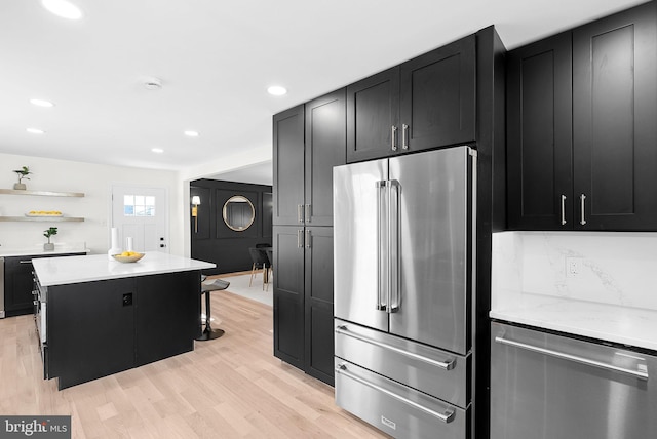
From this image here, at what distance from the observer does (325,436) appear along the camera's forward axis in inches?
82.4

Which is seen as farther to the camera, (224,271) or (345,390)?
(224,271)

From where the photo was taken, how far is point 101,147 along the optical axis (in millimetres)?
4617

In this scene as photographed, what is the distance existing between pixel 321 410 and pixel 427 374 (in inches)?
36.3

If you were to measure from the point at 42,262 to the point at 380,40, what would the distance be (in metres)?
4.33

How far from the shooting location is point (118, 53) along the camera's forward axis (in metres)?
2.05

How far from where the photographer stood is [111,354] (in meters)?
2.92

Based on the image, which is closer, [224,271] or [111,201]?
[111,201]

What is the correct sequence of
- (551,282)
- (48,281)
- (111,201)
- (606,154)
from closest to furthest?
(606,154)
(551,282)
(48,281)
(111,201)

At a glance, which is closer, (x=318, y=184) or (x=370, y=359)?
(x=370, y=359)

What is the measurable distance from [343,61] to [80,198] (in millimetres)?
5755

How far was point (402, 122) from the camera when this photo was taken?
2117mm

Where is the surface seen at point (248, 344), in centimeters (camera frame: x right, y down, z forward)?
(-88, 139, 366)

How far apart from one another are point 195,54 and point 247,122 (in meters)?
1.42

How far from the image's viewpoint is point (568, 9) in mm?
1618

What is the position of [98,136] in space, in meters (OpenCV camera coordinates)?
(-2.85, -1.02, 4.07)

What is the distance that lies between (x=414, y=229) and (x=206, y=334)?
2986mm

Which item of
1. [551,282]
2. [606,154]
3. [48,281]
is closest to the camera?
[606,154]

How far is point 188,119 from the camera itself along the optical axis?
11.1 ft

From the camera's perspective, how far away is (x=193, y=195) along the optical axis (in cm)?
770

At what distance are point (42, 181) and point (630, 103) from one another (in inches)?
285

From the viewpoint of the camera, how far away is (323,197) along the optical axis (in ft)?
8.66

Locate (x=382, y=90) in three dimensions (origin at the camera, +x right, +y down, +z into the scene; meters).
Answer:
(0.37, -0.88, 2.26)
